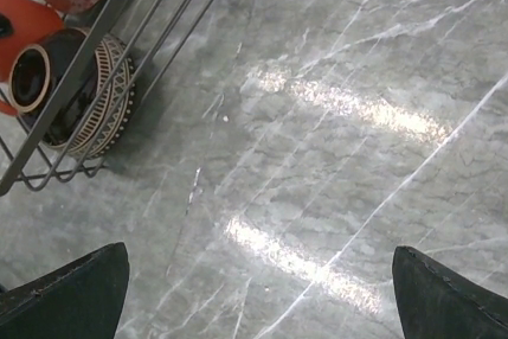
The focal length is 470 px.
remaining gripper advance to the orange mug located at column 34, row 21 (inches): 11.7
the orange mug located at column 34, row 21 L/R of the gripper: left
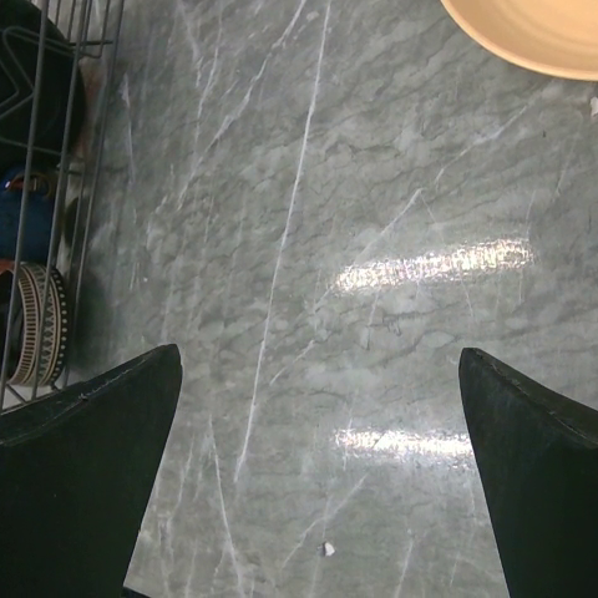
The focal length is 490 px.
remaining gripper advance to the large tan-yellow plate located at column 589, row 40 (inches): 4.9
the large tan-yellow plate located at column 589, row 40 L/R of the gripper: right
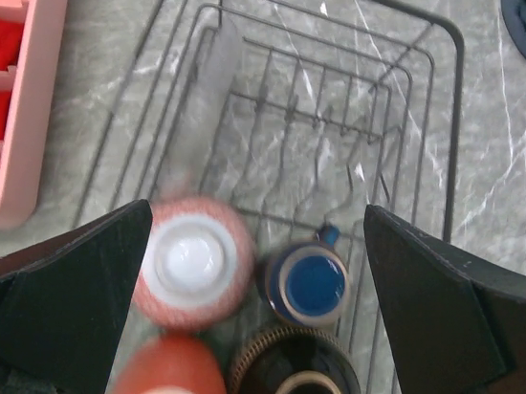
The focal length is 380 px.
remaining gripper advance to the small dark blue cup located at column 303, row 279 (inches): 0.9
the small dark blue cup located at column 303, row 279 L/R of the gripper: right
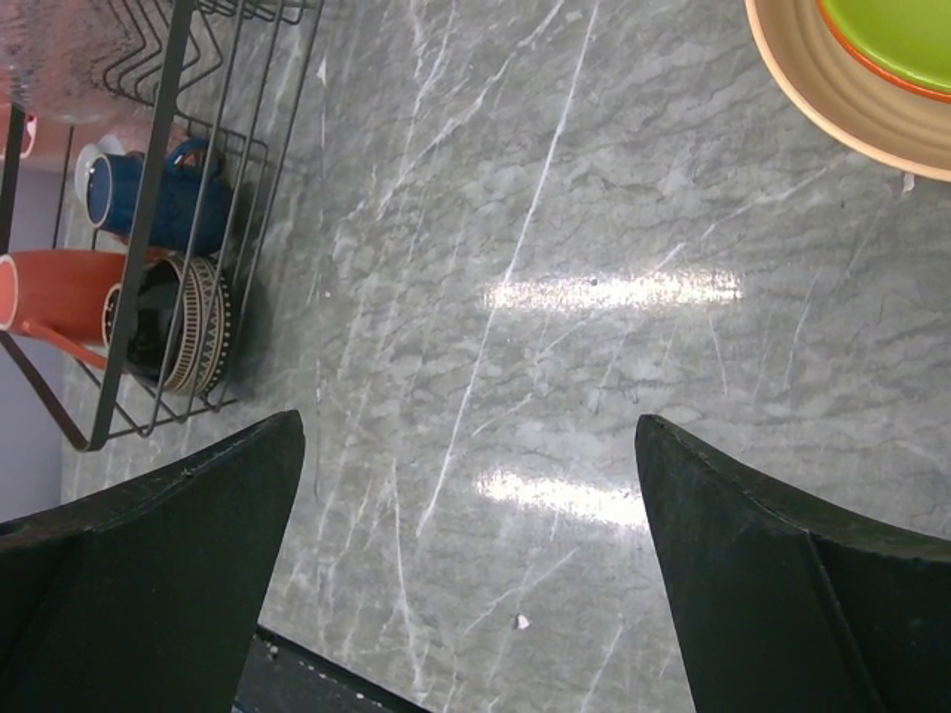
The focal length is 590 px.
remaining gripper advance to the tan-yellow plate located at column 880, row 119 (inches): 4.4
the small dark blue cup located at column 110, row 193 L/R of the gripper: left
